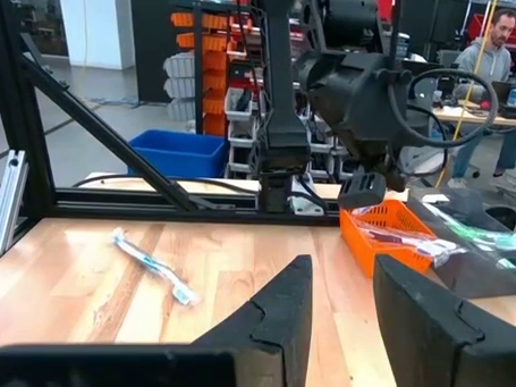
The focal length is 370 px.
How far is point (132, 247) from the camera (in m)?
0.503
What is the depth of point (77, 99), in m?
0.495
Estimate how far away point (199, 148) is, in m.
2.378
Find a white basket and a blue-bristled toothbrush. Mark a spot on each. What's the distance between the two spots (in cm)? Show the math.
White basket: at (179, 66), depth ≈ 250.0 cm
Blue-bristled toothbrush: at (186, 296), depth ≈ 43.6 cm
Gap in the image plane ≈ 128.6 cm
Depth gap = 250.0 − 43.6 = 206.4 cm
Distance = √(gap in the image plane² + depth gap²) = √(128.6² + 206.4²) = 243.2 cm
